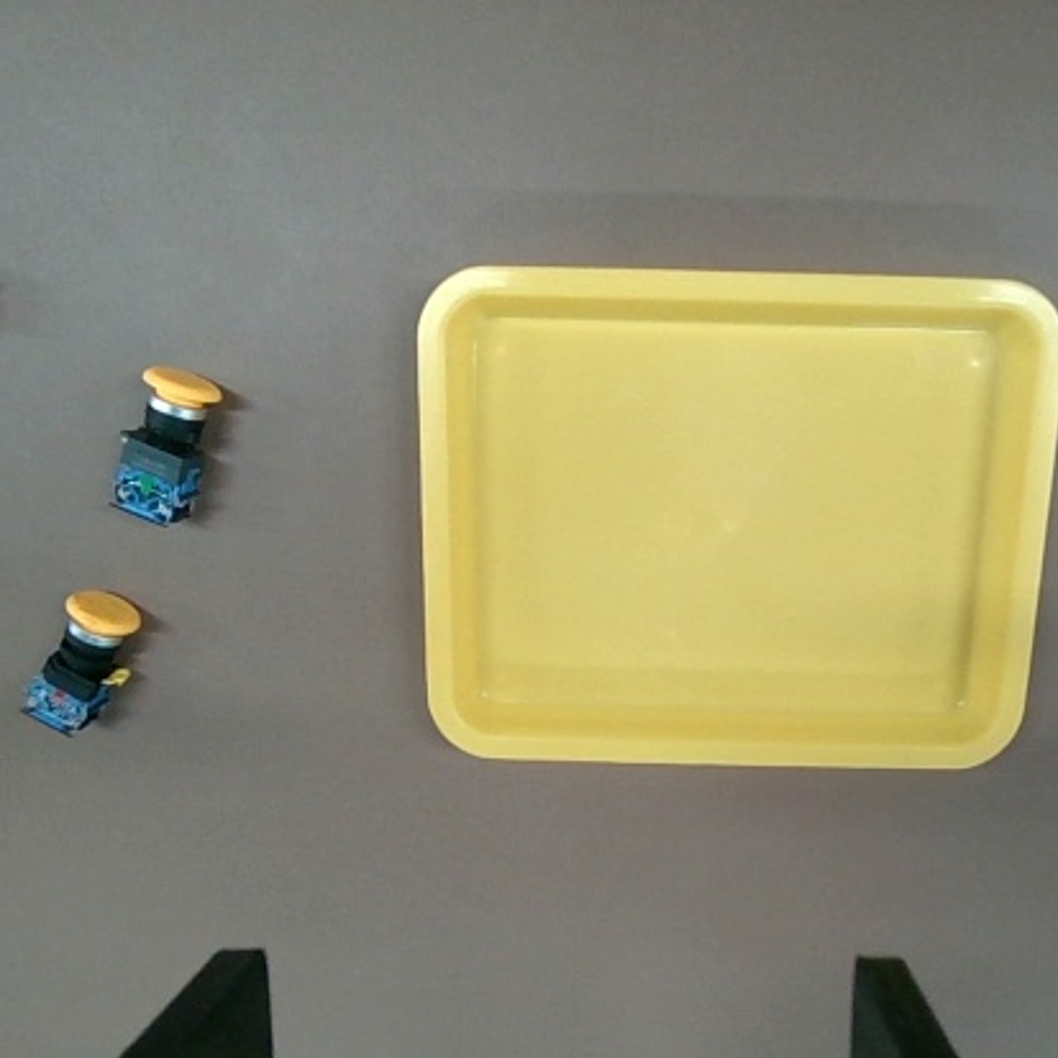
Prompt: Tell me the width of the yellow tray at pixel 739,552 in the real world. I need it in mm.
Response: Around 337 millimetres.

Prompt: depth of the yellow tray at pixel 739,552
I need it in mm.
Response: Around 559 millimetres.

